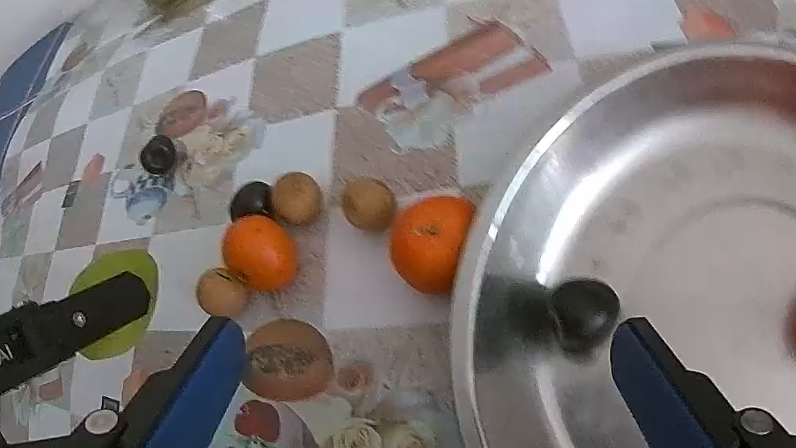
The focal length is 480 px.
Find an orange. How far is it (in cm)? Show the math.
Pixel: (428, 232)
Endpoints: (412, 286), (440, 196)
Apparent size = √((440 − 412)² + (286 − 196)²) = 94 px
Real size ≈ 3.7 cm
Depth = focal length × real size ÷ apparent size = 480 × 3.7 ÷ 94 = 18.9 cm
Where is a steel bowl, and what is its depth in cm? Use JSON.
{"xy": [719, 176], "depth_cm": 18.3}
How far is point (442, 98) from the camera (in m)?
0.247
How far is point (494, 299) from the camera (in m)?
0.169
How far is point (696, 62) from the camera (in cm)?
17.8
